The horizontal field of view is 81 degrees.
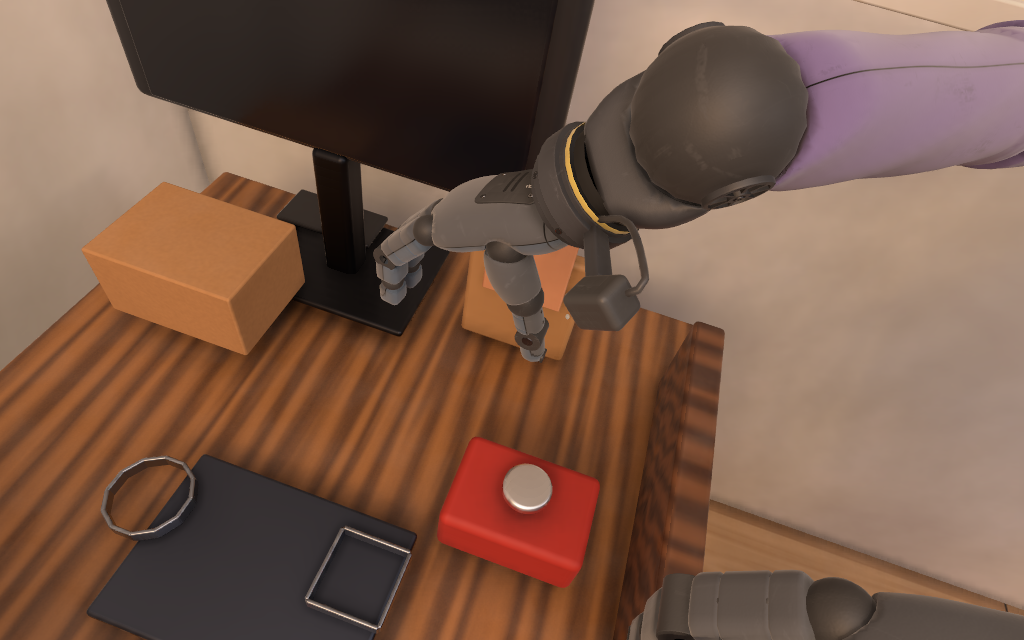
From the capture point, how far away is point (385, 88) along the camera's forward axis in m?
0.536

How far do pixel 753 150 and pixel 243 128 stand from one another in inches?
42.62

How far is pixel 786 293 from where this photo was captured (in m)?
0.988

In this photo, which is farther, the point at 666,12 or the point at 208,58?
the point at 666,12

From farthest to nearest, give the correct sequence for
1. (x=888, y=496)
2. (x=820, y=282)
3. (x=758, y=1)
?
(x=888, y=496) → (x=820, y=282) → (x=758, y=1)

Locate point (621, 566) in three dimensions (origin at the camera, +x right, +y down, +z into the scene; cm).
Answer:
(10.7, 24.2, 58.3)

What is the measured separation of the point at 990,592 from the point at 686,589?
5.792ft

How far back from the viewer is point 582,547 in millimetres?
510

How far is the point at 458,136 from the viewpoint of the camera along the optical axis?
54.9 centimetres

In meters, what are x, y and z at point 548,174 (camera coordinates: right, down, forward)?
(0.017, -0.069, 0.282)

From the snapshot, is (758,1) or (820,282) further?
(820,282)

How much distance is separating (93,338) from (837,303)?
104.5 centimetres

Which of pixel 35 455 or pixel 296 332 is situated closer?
pixel 35 455

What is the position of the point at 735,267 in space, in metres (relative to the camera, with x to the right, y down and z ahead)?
(0.369, -0.087, 0.982)

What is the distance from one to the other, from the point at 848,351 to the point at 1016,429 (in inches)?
13.06

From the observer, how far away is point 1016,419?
1.031 m

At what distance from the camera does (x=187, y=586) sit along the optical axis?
489mm

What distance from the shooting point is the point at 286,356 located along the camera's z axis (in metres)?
0.682

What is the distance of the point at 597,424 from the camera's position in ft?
2.243

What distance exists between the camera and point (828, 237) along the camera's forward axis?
892 mm

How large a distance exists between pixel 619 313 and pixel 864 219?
78.8cm

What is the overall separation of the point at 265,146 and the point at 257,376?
61.5cm

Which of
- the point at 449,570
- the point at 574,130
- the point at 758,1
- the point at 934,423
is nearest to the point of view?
the point at 574,130
